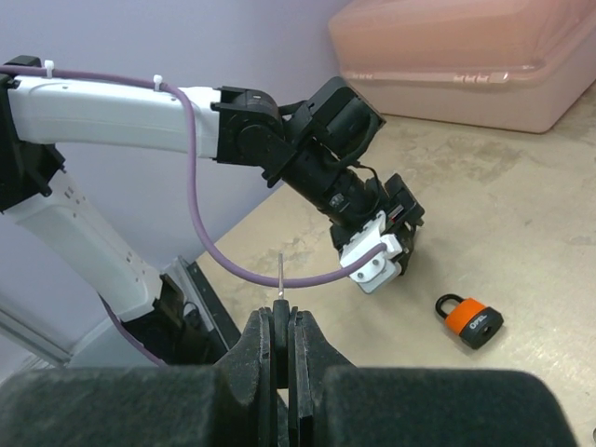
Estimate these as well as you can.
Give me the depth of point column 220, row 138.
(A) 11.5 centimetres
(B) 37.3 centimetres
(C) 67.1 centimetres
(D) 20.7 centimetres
B
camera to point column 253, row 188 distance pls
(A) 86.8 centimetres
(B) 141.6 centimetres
A
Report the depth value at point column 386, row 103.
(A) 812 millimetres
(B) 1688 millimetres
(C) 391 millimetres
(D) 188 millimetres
A
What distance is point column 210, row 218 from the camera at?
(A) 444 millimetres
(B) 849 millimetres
B
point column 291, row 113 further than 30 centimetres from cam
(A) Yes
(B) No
A
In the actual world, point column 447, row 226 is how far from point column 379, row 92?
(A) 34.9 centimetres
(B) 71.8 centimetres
A
